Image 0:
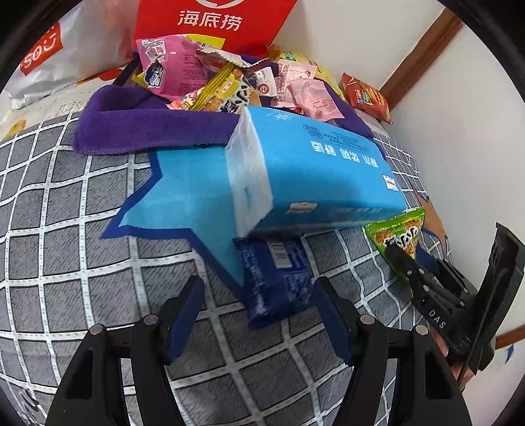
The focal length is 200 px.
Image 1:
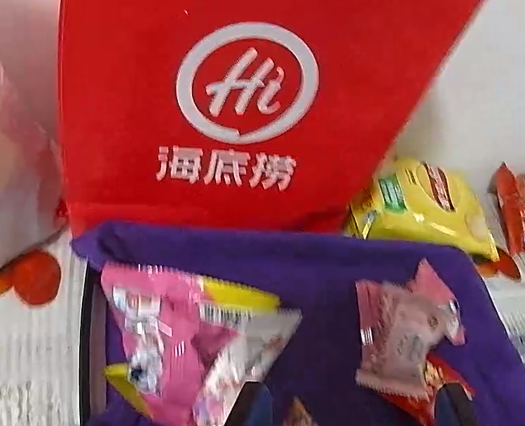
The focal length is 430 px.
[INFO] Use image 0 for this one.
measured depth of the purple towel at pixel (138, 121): 11.5 cm
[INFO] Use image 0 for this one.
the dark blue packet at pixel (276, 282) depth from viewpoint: 12.0 cm
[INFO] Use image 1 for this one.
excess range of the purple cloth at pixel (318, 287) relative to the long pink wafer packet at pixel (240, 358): 14.8 cm
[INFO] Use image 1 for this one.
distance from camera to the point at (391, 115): 27.8 cm
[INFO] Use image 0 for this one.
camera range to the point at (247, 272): 12.5 cm
